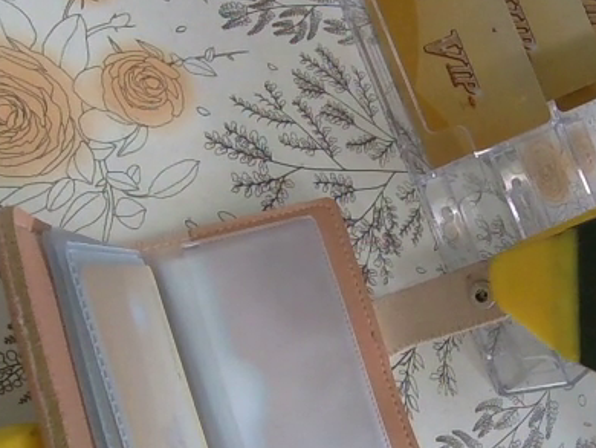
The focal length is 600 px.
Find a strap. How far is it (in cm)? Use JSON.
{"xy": [448, 305], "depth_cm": 20.3}
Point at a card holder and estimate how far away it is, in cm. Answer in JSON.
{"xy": [223, 419], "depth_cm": 16.6}
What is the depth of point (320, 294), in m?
0.201
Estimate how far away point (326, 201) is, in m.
0.215
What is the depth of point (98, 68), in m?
0.179
